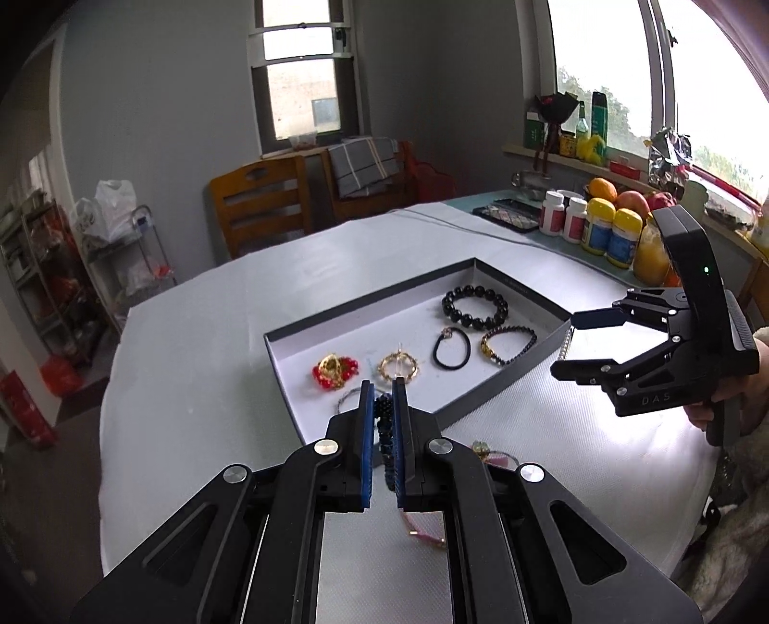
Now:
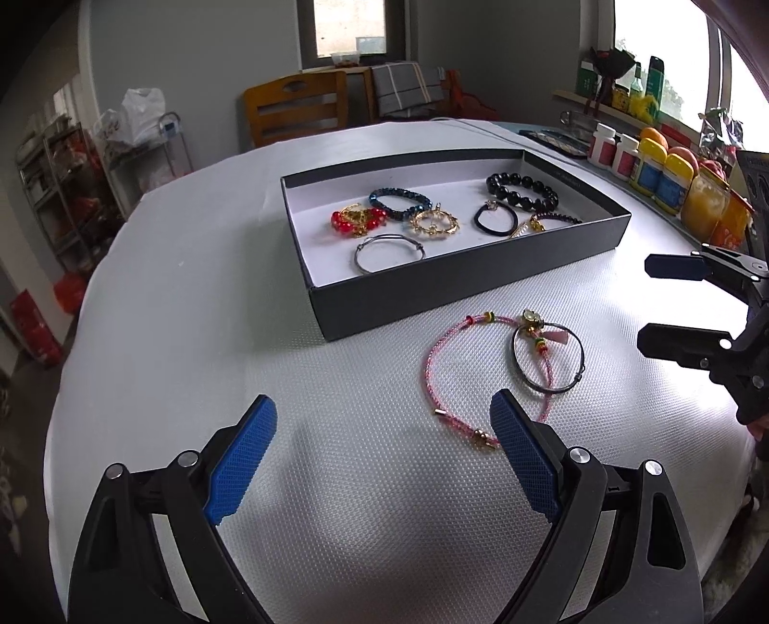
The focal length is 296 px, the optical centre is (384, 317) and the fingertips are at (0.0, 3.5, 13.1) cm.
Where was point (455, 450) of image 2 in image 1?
[429, 554]
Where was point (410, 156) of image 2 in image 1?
[373, 294]
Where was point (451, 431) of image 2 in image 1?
[424, 542]
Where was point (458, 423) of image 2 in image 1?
[428, 537]
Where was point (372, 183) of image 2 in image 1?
[343, 325]
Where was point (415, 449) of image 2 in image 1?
[402, 557]
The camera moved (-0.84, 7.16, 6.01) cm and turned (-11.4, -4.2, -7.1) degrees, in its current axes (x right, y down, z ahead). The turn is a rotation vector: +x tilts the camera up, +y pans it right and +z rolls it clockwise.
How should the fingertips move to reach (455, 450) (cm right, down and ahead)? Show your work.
Same point in image 1: (429, 554)
Lens distortion: too large to triangulate
Depth ≈ 12.1 cm
Right of the camera ≈ 3.2 cm
Down from the camera ≈ 6.0 cm
Offset = (right, down, depth) - fingertips = (3.2, 6.0, 12.1) - (0.0, 3.5, 13.1) = (3.2, 2.5, -1.0) cm
If I closed now, would that point be between the fingertips? no
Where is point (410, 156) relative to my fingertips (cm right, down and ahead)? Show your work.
Same point in image 1: (373, 294)
Lens distortion: too large to triangulate
Depth ≈ 26.8 cm
Right of the camera ≈ 2.6 cm
Down from the camera ≈ -16.3 cm
Offset = (right, down, depth) - fingertips = (2.6, -16.3, 26.8) - (0.0, 3.5, 13.1) = (2.6, -19.8, 13.7) cm
If I closed now, would that point be between the fingertips? no
